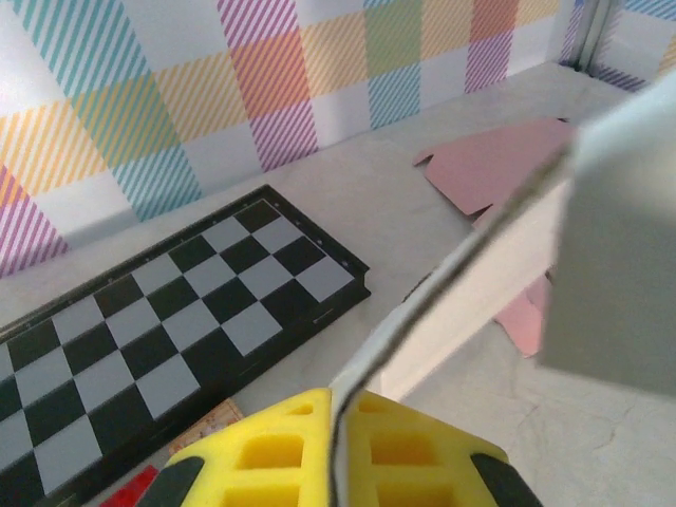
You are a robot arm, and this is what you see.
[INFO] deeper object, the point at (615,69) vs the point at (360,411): the point at (615,69)
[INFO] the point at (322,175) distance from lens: 0.558 m
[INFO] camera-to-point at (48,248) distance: 0.503 m
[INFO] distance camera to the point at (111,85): 0.429 m
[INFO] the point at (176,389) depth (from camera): 0.324 m
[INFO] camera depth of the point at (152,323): 0.369 m
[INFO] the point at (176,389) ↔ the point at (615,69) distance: 0.830 m
